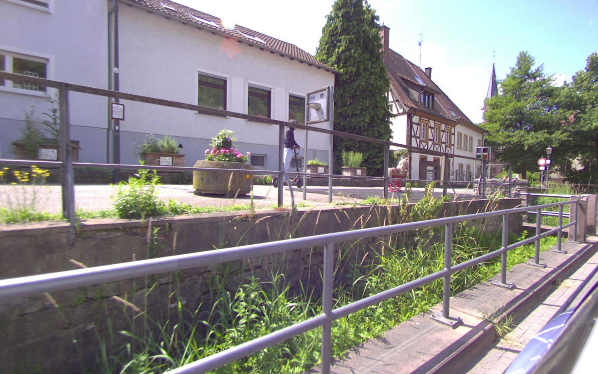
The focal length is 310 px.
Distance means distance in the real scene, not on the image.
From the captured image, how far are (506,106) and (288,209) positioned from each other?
40.3 m

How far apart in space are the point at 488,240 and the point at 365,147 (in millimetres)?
13065

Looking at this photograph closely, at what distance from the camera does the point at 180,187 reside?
6.13 metres

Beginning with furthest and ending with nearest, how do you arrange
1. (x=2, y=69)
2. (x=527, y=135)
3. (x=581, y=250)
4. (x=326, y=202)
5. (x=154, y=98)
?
(x=527, y=135) > (x=581, y=250) > (x=326, y=202) > (x=154, y=98) > (x=2, y=69)

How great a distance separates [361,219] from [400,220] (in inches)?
36.1

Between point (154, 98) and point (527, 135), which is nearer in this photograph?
point (154, 98)

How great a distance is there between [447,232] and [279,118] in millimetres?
4344

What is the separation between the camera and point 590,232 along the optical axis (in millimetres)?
8504

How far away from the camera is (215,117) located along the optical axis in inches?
558

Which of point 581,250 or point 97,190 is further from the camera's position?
point 581,250

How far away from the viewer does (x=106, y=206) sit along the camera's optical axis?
270 cm

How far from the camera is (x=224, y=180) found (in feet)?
15.6

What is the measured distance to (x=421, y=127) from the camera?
2360 cm

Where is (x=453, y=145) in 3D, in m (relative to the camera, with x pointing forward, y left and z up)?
(27.75, -14.23, 3.26)

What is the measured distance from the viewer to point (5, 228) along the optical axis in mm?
1953

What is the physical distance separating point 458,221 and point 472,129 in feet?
97.4

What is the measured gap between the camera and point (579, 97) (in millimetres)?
35112

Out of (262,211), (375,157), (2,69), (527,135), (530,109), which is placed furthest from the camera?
(530,109)

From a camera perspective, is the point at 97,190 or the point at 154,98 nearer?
the point at 154,98

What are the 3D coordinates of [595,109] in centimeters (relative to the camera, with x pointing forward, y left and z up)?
(3261, -3165, 747)

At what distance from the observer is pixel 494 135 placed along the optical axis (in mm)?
35027

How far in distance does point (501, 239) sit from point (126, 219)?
7.52 metres

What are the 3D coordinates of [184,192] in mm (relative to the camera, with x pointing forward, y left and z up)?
(5200, 1859, -144)
